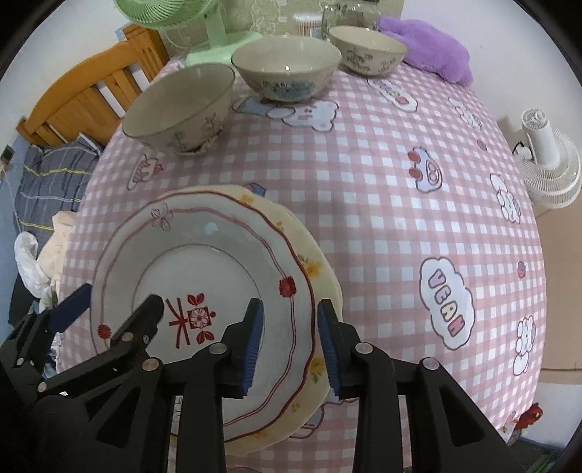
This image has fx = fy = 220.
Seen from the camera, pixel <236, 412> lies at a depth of 0.11 m.
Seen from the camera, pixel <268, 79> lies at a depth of 0.18 m.
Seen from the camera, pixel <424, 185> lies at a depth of 0.20 m.
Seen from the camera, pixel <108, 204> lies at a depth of 0.21 m.
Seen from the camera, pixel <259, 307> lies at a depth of 0.11 m.
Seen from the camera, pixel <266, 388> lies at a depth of 0.12 m.
